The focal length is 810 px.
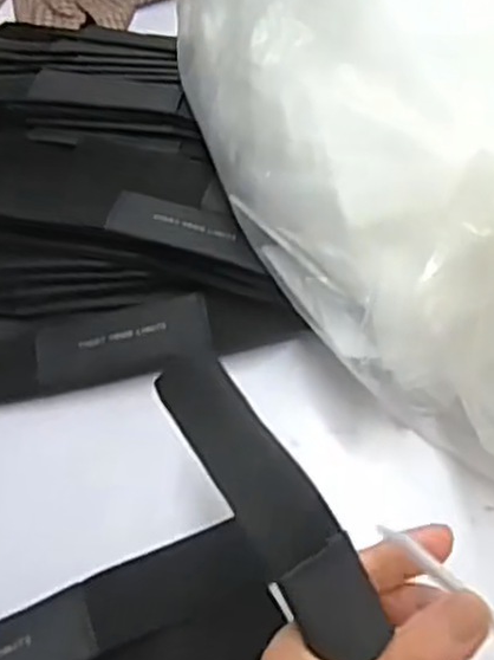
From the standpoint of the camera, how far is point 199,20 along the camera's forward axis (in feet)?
1.759

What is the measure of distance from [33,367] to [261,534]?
0.231m

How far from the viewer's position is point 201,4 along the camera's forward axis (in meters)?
0.532

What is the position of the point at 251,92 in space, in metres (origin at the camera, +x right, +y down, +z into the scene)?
(0.002, -0.136, 0.450)

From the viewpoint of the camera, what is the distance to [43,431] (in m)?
0.503

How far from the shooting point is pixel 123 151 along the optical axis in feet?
1.811

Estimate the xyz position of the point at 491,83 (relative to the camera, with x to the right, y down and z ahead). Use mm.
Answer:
(120, -121, 377)

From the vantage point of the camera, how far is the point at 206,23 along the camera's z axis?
0.531 metres

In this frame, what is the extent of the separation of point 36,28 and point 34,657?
1.656 feet

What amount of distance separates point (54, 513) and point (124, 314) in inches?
4.62

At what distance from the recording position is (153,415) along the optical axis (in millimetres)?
495

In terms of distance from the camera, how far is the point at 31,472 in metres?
0.498

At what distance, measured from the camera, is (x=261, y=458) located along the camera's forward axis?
34.0 centimetres

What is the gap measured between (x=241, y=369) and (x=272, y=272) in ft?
0.200

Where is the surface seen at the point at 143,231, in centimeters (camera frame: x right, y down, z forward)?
(-6.3, -6.1, 49.7)

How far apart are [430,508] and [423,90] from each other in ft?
0.747

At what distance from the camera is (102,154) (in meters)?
0.552

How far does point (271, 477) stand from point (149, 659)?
131 millimetres
